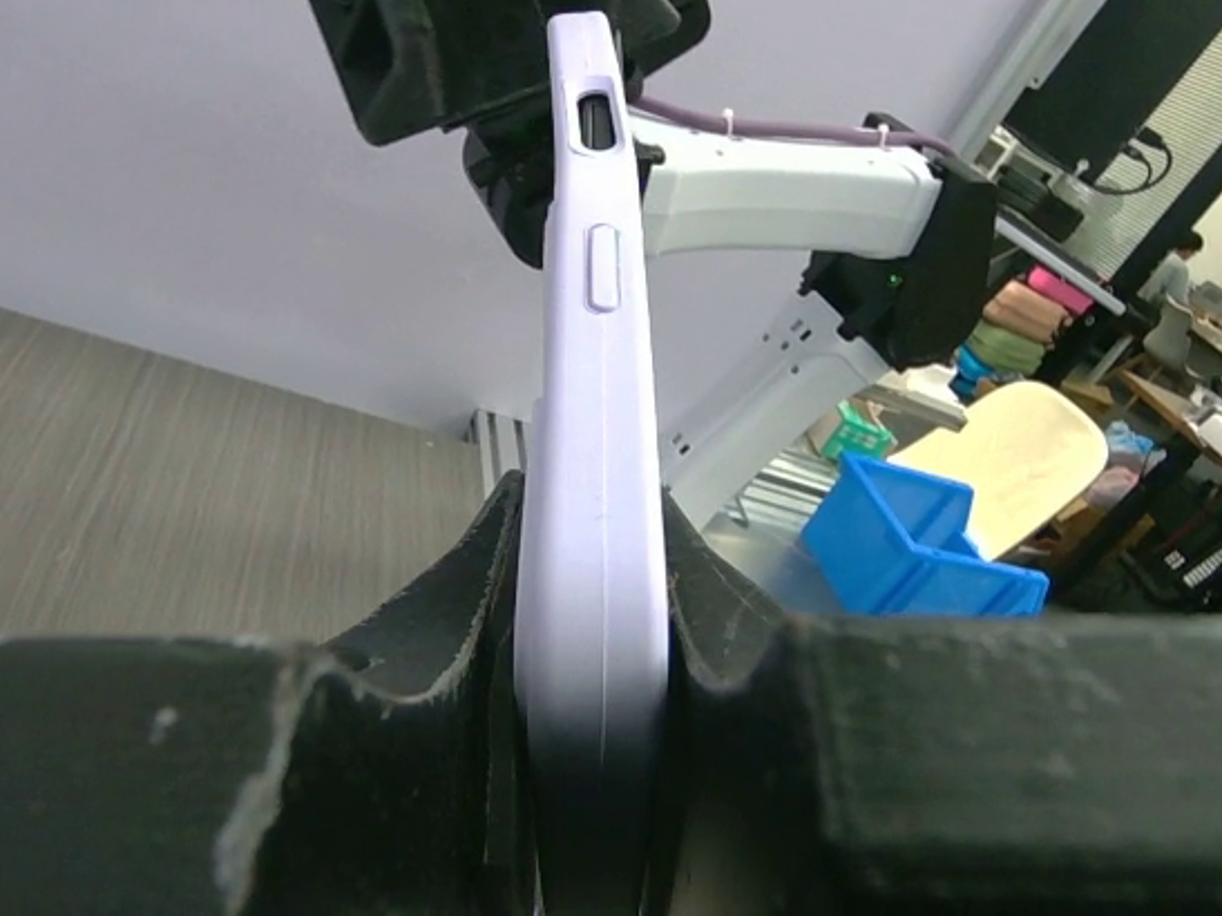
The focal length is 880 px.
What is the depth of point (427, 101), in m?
0.223
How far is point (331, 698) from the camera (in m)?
0.034
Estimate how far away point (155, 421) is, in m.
0.669
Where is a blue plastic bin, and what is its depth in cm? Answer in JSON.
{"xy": [888, 541], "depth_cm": 85.4}
